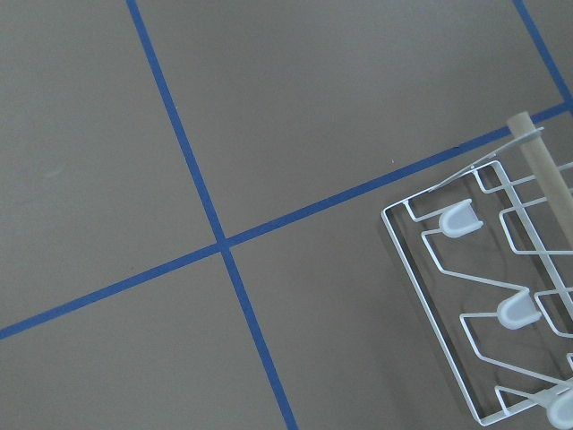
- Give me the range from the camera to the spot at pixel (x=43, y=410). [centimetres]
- roughly 42.4cm
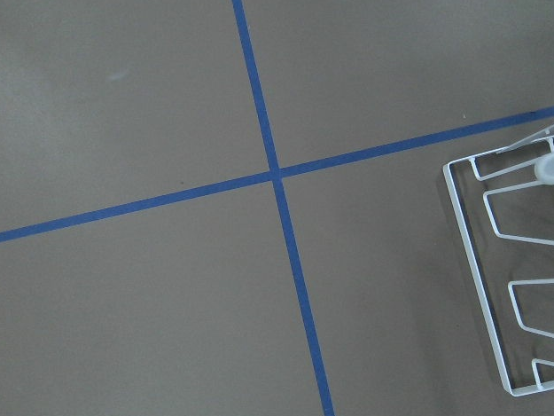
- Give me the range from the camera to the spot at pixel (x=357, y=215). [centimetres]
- roughly 41.9cm
